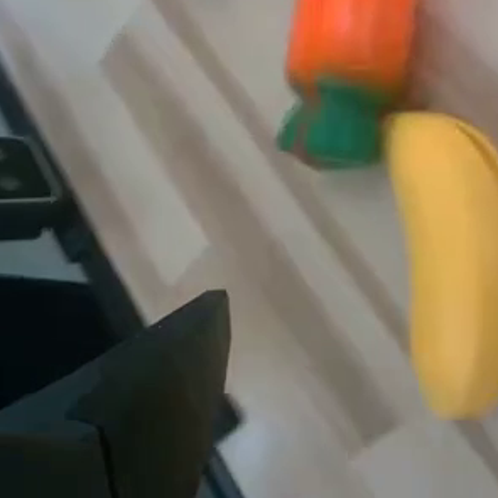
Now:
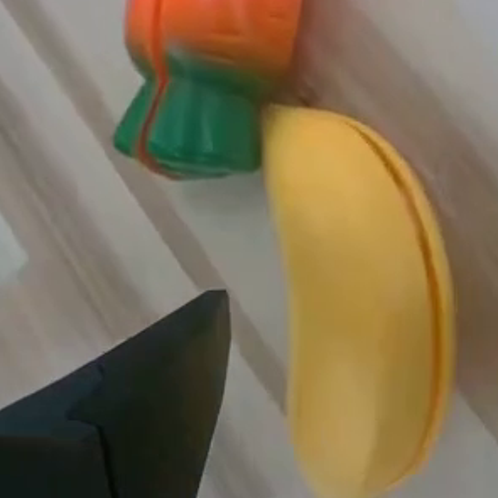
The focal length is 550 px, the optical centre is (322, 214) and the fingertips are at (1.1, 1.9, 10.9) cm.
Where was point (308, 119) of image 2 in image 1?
[419, 120]
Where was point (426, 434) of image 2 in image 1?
out of view
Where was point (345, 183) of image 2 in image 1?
[449, 171]
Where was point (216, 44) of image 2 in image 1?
[349, 72]
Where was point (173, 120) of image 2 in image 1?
[319, 128]
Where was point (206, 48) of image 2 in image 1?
[342, 74]
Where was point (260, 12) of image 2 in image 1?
[381, 46]
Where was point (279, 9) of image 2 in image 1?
[395, 43]
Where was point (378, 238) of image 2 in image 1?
[475, 218]
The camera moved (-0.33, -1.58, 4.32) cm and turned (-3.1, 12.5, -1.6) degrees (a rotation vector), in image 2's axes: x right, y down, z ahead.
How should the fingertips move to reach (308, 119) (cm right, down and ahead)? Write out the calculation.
Same point in image 1: (419, 120)
Lens distortion: small
Corrected for the turn = (419, 120) rotated by (3.1, -12.5, 1.6) degrees = (301, 92)
Shift in y = 92 - 119 = -27 px
Pixels from centre = 92 - 214 = -122 px
Depth = (focal length * move down - pixels from centre * move ahead) / shift = (550 * (-1.58) - (-122) * 4.32) / (-27) = (-869 - (-527.04)) / (-27) = -341.96 / (-27) = 12.7 cm
Right of the camera = (x - centre x) * depth / focal length = (308 - 322) * 12.7 / 550 = -0.3 cm
Down from the camera = (y - centre y) * depth / focal length = (119 - 214) * 12.7 / 550 = -2.2 cm
Offset = (right, down, depth) - fingertips = (-0.3, -2.2, 12.7) - (1.1, 1.9, 10.9) = (-1.4, -4.1, 1.8) cm
Between the fingers? no
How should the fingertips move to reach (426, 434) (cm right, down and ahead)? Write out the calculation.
Same point in image 1: out of view, so can't triangulate
Depth: about 11.4 cm
Right of the camera = (x - centre x) * depth / focal length = (426 - 322) * 11.4 / 550 = 2.2 cm
Down from the camera = (y - centre y) * depth / focal length = (434 - 214) * 11.4 / 550 = 4.6 cm
Offset = (right, down, depth) - fingertips = (2.2, 4.6, 11.4) - (1.1, 1.9, 10.9) = (1.1, 2.7, 0.5) cm
Between the fingers? no
